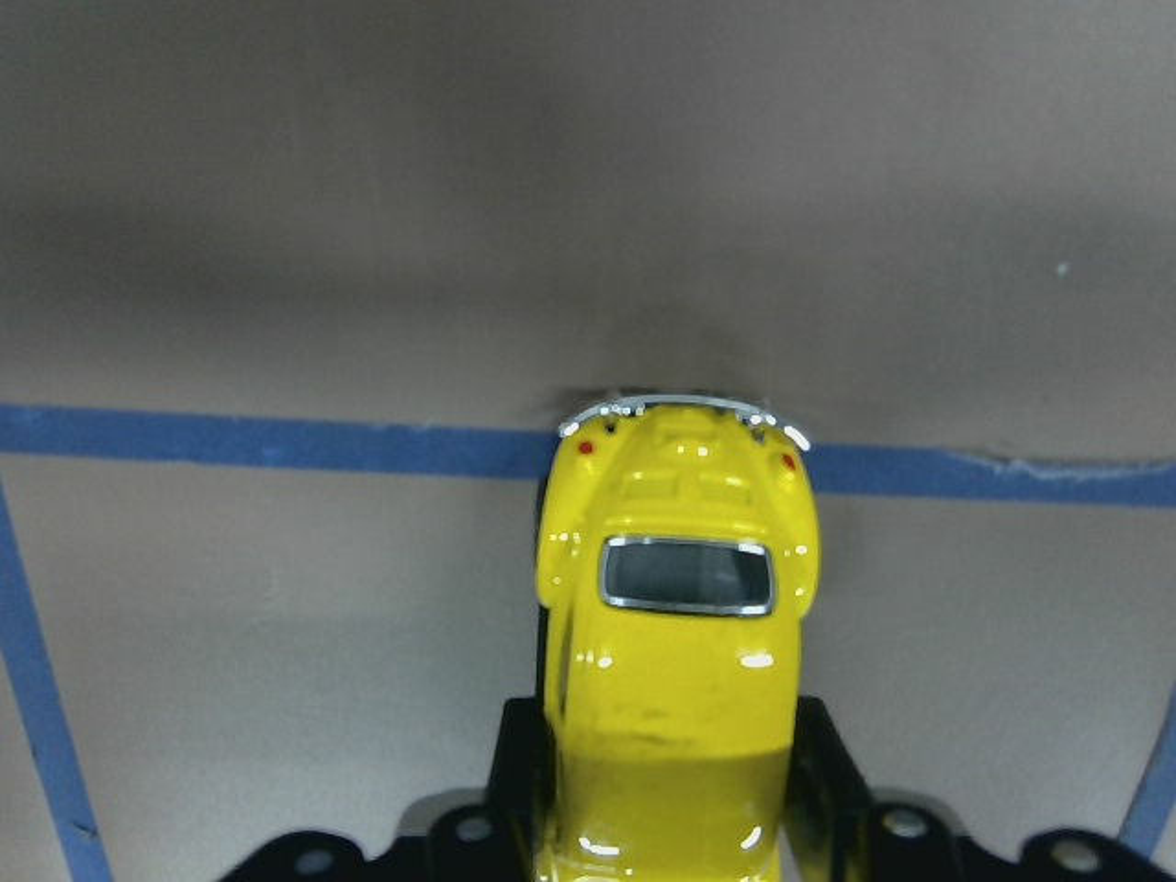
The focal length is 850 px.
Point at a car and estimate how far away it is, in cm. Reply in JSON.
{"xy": [680, 537], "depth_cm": 13.1}
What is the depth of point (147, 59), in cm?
13.2
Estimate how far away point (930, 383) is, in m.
0.150
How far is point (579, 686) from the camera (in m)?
0.131
